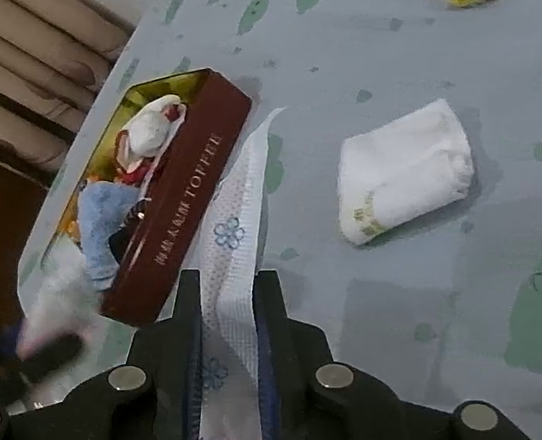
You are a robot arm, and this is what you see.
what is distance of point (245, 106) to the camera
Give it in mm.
Roughly 408 mm.

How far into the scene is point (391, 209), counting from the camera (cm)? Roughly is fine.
About 24 cm from the camera.

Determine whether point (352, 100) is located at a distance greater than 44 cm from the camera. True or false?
False.

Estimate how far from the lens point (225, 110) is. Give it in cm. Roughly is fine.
Its depth is about 40 cm.

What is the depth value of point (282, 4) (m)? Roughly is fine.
0.44 m.

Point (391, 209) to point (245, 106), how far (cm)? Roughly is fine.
Around 21 cm, point to point.

